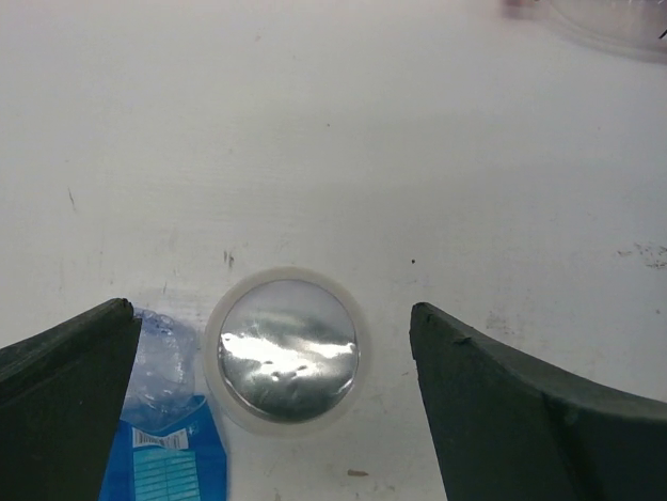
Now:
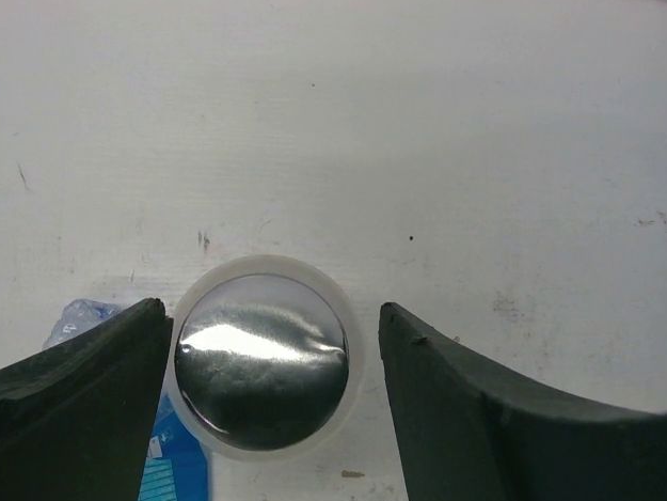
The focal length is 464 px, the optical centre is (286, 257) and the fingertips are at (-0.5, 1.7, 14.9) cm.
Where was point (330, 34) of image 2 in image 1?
[345, 82]
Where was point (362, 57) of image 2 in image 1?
[373, 102]
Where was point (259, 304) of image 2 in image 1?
[287, 306]
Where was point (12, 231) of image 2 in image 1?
[59, 245]
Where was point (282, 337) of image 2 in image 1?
[305, 333]
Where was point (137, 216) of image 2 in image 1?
[170, 235]
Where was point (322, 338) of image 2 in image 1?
[338, 334]
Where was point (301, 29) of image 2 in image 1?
[319, 77]
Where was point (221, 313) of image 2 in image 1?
[255, 311]
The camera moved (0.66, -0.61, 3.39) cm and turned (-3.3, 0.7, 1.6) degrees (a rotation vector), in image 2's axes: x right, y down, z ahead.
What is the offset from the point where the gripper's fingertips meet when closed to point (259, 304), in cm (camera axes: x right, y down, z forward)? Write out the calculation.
Match in image 1: (287, 306)
Lens distortion: small
Corrected for the turn = (287, 306) rotated by (3.3, -0.7, -1.6) degrees = (282, 279)
Parallax in y = 279 - 304 = -25 px
Pixels from centre = 279 - 257 = 22 px
Depth = (focal length × move down - pixels from centre × move ahead) / parallax = (464 × (-0.61) - 22 × 3.39) / (-25) = (-283.04 - 74.58) / (-25) = -357.62 / (-25) = 14.3 cm
Right of the camera = (x - centre x) × depth / focal length = (259 - 286) × 14.3 / 464 = -0.8 cm
Down from the camera = (y - centre y) × depth / focal length = (304 - 257) × 14.3 / 464 = 1.4 cm
From the fingertips = (right, down, depth) - fingertips = (-0.8, 1.4, 14.3) - (-0.5, 1.7, 14.9) = (-0.3, -0.3, -0.6) cm
Between the fingers? yes
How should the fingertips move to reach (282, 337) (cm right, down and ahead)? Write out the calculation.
Match in image 1: (305, 333)
Lens distortion: small
Corrected for the turn = (305, 333) rotated by (3.3, -0.7, -1.6) degrees = (301, 305)
Parallax in y = 305 - 337 = -32 px
Pixels from centre = 305 - 257 = 48 px
Depth = (focal length × move down - pixels from centre × move ahead) / parallax = (464 × (-0.61) - 48 × 3.39) / (-32) = (-283.04 - 162.72) / (-32) = -445.76 / (-32) = 13.9 cm
Right of the camera = (x - centre x) × depth / focal length = (282 - 286) × 13.9 / 464 = -0.1 cm
Down from the camera = (y - centre y) × depth / focal length = (337 - 257) × 13.9 / 464 = 2.4 cm
From the fingertips = (right, down, depth) - fingertips = (-0.1, 2.4, 13.9) - (-0.5, 1.7, 14.9) = (0.4, 0.7, -1.0) cm
Between the fingers? yes
